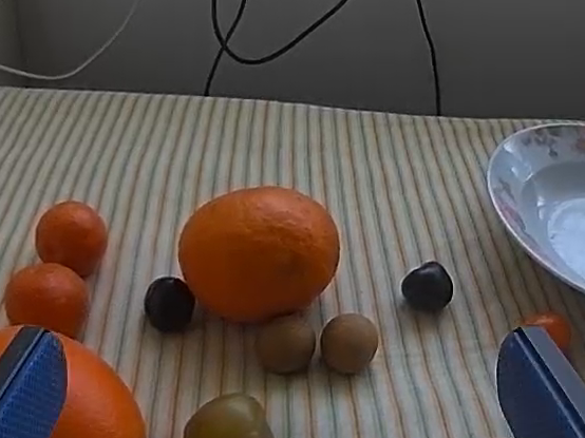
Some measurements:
**Which of the green fruit at (x=227, y=436) or the big orange at (x=256, y=255) sits with a smaller gap to the image's lower border?**
the green fruit

**After applying np.flipud to the image, which would appear higher, the big orange at (x=256, y=255) or the green fruit at (x=227, y=436)?**
the green fruit

